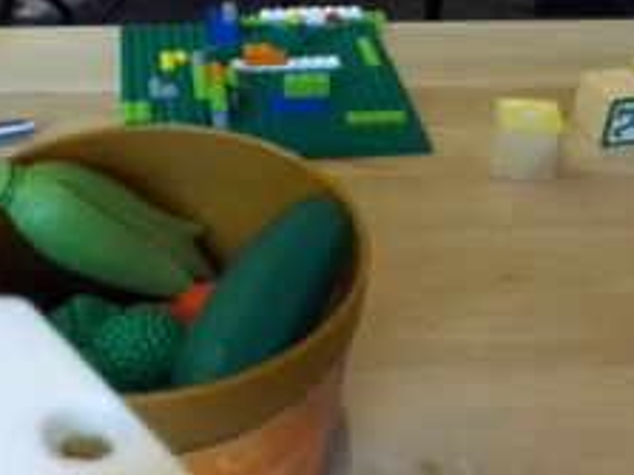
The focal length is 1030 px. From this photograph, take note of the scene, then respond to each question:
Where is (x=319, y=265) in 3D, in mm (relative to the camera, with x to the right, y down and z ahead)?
(0, 9, 333)

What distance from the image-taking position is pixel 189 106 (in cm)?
54.9

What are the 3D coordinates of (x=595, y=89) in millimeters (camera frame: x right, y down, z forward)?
(141, -76, 543)

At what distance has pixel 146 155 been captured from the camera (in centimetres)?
36.6

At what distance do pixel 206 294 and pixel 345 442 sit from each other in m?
0.084

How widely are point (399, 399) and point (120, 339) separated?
5.01 inches

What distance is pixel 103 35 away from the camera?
62.3 centimetres

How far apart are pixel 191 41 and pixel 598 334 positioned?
30.1 centimetres

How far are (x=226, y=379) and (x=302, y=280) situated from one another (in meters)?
0.053

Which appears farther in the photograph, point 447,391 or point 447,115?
point 447,115

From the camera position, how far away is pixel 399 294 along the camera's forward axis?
1.466 ft

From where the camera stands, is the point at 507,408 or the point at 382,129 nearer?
the point at 507,408

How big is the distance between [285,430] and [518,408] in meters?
0.122

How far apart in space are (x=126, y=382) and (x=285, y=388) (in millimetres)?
52

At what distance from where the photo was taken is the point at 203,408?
0.923ft

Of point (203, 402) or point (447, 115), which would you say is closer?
point (203, 402)

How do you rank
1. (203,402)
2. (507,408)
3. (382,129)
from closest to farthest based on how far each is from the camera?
(203,402), (507,408), (382,129)

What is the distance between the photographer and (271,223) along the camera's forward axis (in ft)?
1.121

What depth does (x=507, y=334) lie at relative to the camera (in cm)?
43.1

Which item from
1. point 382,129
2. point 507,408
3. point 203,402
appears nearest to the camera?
point 203,402

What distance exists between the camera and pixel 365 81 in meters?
0.586

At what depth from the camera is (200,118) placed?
0.542 m

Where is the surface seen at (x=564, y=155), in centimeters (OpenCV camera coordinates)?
(12.5, -4.2, 54.2)
